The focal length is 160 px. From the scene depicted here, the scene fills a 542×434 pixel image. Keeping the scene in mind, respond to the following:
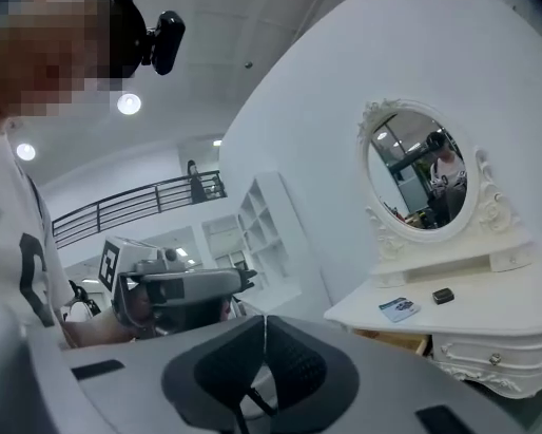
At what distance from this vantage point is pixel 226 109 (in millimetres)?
3845

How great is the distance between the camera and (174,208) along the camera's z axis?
3070 mm

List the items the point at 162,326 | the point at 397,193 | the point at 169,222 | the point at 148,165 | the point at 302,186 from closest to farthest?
1. the point at 162,326
2. the point at 397,193
3. the point at 302,186
4. the point at 169,222
5. the point at 148,165

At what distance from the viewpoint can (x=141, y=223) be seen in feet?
8.784

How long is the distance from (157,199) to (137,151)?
158.5 cm

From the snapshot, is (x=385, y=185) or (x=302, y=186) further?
(x=302, y=186)

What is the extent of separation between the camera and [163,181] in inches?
131.73

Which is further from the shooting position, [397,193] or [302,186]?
[302,186]

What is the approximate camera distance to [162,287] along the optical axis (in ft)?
0.409

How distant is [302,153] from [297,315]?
1.302 meters

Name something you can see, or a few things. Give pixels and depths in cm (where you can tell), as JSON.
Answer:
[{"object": "compact", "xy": [444, 296]}, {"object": "packet", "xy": [397, 306], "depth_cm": 45.0}, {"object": "oval mirror", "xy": [423, 171]}]

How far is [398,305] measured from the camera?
0.453 metres

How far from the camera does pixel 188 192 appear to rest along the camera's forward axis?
3461 millimetres

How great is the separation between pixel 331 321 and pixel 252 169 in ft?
6.573

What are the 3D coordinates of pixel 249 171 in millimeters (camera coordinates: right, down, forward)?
(-308, -657, 2270)

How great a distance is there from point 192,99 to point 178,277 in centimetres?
478.0

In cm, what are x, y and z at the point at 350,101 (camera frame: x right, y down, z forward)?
(44.5, -65.6, 76.4)

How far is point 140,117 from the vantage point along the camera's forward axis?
2.923 meters
